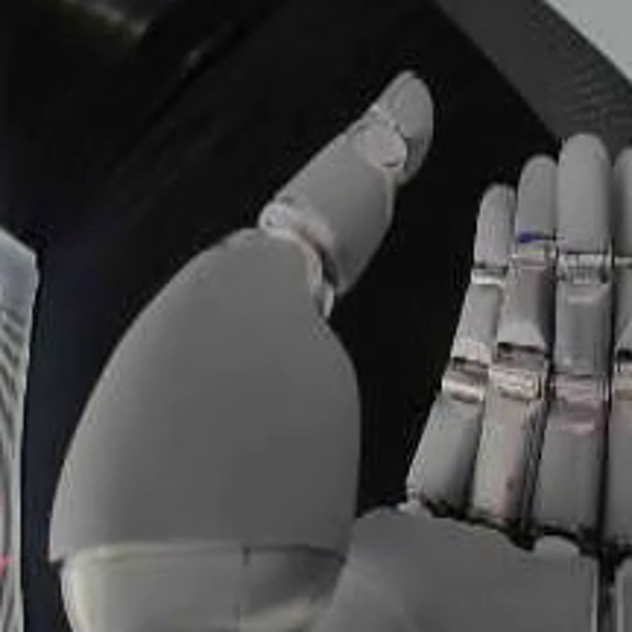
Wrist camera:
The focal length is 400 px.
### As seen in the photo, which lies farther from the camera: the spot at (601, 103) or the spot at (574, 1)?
The spot at (601, 103).

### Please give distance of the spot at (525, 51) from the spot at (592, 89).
10.4 centimeters.

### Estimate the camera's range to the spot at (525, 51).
30.9 centimeters.

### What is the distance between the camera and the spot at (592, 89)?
23.0 centimeters.

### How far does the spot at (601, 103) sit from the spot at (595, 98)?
0.7 centimeters.

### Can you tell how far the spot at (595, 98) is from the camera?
23.1 centimeters.

